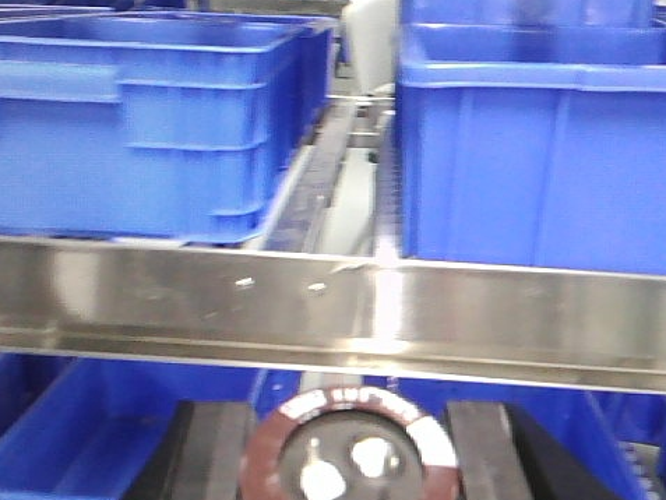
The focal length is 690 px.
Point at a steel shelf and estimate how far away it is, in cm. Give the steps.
Position in the image: (346, 317)
Opposite edges: (343, 366), (349, 257)
Apparent size = √((349 - 343)² + (366 - 257)²) = 109 px
Physical size ≈ 9.0 cm
Depth = focal length × physical size / apparent size = 690 × 9.0 / 109 = 57.0 cm
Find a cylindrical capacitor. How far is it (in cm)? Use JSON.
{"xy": [349, 488], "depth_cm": 9.1}
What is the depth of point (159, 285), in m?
0.534
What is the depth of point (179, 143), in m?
0.554
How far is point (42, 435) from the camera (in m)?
0.818
